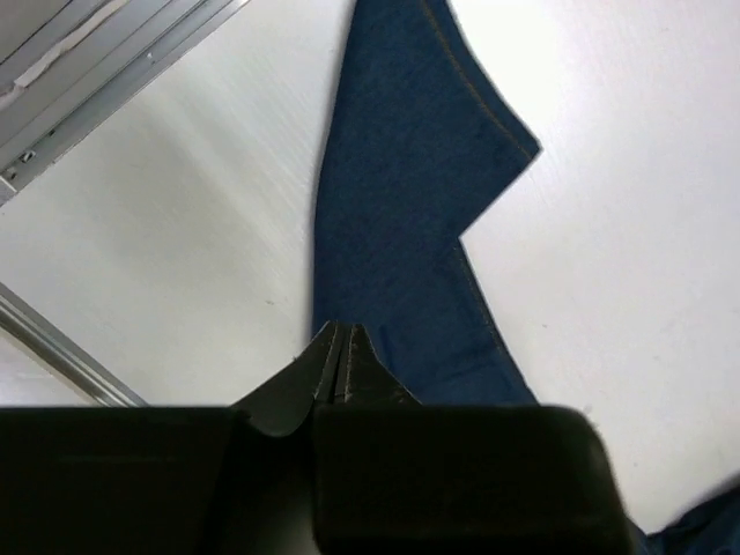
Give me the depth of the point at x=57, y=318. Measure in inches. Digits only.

12.5

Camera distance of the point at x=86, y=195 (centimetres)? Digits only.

28.3

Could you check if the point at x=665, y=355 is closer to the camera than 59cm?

Yes.

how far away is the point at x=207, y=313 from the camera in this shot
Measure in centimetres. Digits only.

32.8

